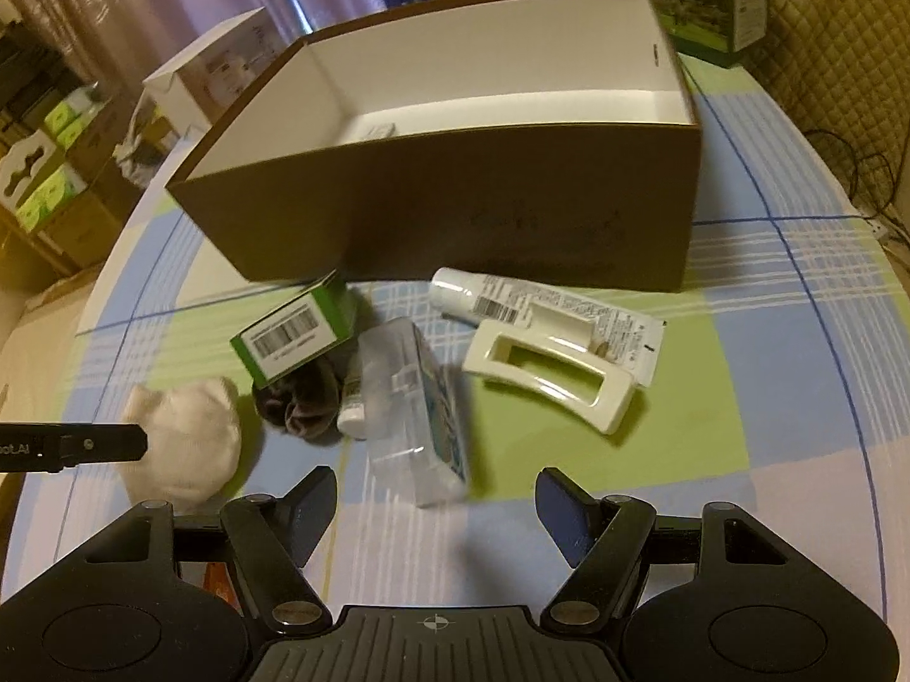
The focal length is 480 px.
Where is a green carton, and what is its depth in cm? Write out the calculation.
Location: (294, 331)
Edges: (282, 304), (314, 359)
Apparent size = sqrt((314 - 282)**2 + (359 - 304)**2) = 64 px
Physical size ~ 3.1 cm
Distance = focal length * physical size / apparent size = 480 * 3.1 / 64 = 23.2 cm
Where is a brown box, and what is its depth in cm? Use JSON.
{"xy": [436, 217], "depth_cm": 26.2}
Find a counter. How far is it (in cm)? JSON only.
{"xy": [753, 445], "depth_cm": 20.2}
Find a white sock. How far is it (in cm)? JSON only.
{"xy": [190, 445], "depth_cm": 25.8}
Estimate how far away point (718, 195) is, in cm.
28.8
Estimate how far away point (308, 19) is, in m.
1.170
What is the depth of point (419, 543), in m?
0.233
